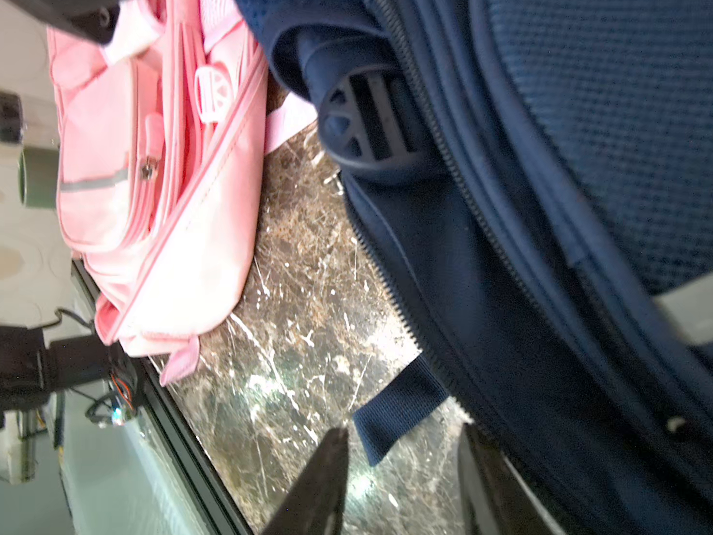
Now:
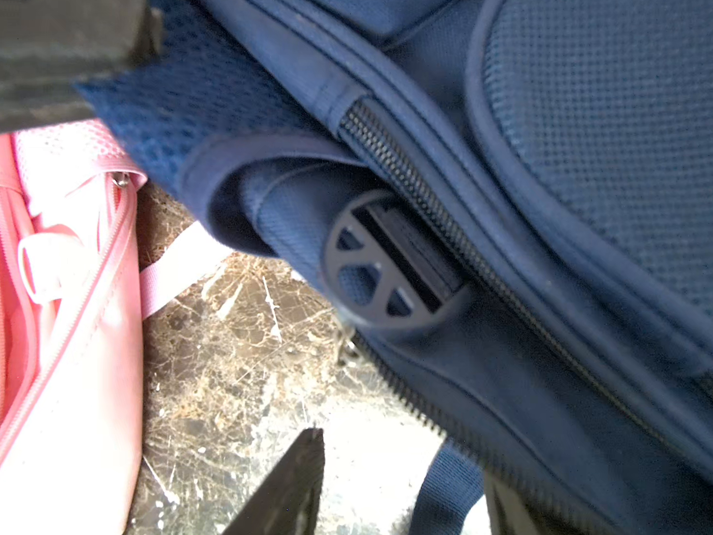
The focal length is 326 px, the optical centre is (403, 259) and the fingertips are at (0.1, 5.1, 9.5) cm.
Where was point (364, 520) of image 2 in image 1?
[379, 357]
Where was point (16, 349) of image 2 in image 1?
[190, 154]
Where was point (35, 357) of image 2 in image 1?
[199, 161]
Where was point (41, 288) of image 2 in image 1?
[205, 110]
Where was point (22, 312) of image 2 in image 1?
[194, 126]
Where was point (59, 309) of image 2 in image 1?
[215, 130]
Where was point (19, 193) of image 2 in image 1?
[199, 32]
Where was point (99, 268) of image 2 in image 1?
[238, 102]
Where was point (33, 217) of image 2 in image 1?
[206, 53]
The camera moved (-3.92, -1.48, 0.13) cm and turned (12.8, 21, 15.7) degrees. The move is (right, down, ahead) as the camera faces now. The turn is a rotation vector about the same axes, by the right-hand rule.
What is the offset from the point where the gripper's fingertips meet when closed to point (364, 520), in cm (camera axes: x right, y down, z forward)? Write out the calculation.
Match in image 1: (379, 357)
Lens distortion: small
With the camera's turn undone = (379, 357) rotated by (-12.8, -21, -15.7) degrees = (287, 479)
Shift in x = 287 − 364 = -77 px
Pixels from centre = 287 − 403 = -116 px
Depth = (focal length × move right − pixels from centre × move ahead) / shift = (326 × (-3.92) − (-116) × 0.13) / (-77) = (-1277.92 − (-15.08)) / (-77) = -1262.84 / (-77) = 16.4 cm
Right of the camera ≈ -1.9 cm
Down from the camera ≈ 12.3 cm
Offset = (right, down, depth) − fingertips = (-1.9, 12.3, 16.4) − (0.1, 5.1, 9.5) = (-2.0, 7.2, 6.9) cm
Would closing now pinch that exact spot? no
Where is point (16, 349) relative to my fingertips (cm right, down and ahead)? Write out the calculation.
Match in image 1: (190, 154)
Lens distortion: small
With the camera's turn undone = (190, 154) rotated by (-12.8, -21, -15.7) degrees = (-56, 307)
Shift in x = -56 − 16 = -72 px
Pixels from centre = -56 − 403 = -459 px
Depth = (focal length × move right − pixels from centre × move ahead) / shift = (326 × (-3.92) − (-459) × 0.13) / (-72) = (-1277.92 − (-59.67)) / (-72) = -1218.25 / (-72) = 16.9 cm
Right of the camera ≈ -20.1 cm
Down from the camera ≈ 4.3 cm
Offset = (right, down, depth) − fingertips = (-20.1, 4.3, 16.9) − (0.1, 5.1, 9.5) = (-20.2, -0.8, 7.4) cm
Would closing now pinch that exact spot? no
